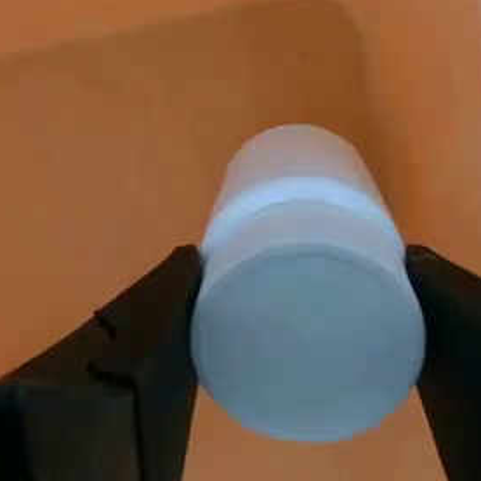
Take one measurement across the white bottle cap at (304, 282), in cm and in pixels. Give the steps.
Physical size ≈ 3.3 cm
Edges: (204, 273), (412, 293)
Apparent size = sqrt((412 - 204)^2 + (293 - 273)^2) = 209 px
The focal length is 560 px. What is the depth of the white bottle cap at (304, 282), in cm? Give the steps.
Depth = focal length * physical size / apparent size = 560 * 3.3 / 209 = 8.8 cm
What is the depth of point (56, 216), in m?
0.169
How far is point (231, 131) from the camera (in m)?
0.161
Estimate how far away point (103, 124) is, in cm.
16.4
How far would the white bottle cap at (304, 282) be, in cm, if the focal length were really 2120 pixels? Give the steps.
Depth = focal length * physical size / apparent size = 2120 * 3.3 / 209 = 33.5 cm
